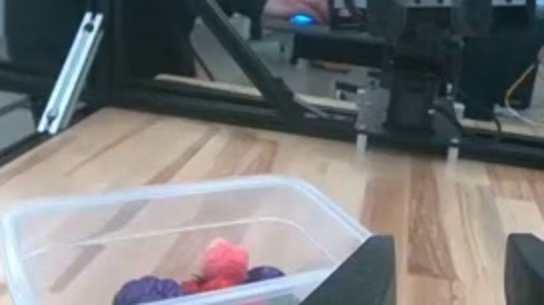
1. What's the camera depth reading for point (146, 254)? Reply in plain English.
Looks like 40.4 cm.
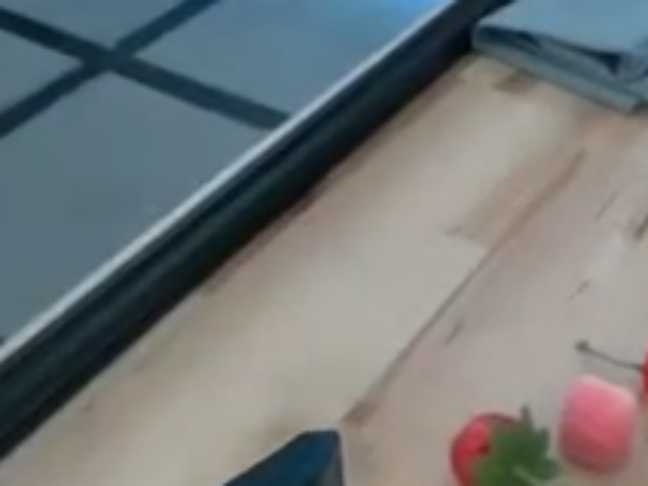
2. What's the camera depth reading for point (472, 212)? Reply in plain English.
Looks like 45.8 cm.
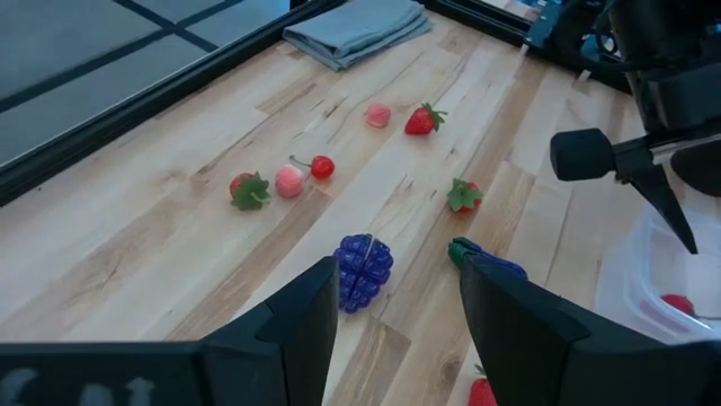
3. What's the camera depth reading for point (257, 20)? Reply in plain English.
Looks like 214.1 cm.
